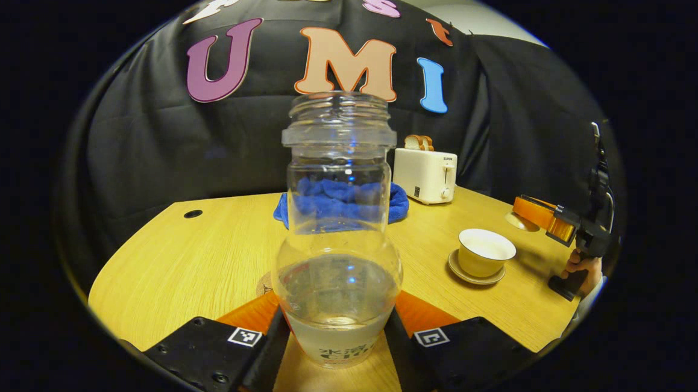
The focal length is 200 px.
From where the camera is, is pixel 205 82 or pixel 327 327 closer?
pixel 327 327

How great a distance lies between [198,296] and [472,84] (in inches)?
44.12

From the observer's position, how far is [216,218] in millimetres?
358

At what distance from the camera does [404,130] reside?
62.6 cm

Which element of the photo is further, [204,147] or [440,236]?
[204,147]

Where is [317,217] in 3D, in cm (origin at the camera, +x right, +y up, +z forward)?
(-1.4, -1.0, 8.3)

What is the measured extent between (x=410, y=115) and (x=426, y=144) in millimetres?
181

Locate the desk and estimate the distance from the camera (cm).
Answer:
[194,261], 20.8 cm

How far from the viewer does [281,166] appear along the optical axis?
527 millimetres

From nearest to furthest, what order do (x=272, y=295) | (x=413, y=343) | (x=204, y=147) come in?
(x=413, y=343) → (x=272, y=295) → (x=204, y=147)

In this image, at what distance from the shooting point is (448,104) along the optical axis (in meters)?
0.655

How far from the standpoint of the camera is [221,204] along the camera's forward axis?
1.456ft

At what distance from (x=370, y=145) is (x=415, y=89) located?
0.706 m

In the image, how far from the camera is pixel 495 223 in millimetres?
385

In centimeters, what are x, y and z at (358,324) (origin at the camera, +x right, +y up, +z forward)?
(0.6, -7.5, 7.9)

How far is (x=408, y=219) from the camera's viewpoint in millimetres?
386

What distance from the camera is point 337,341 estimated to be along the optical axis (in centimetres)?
7.8

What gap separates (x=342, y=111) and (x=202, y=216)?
1.507 feet
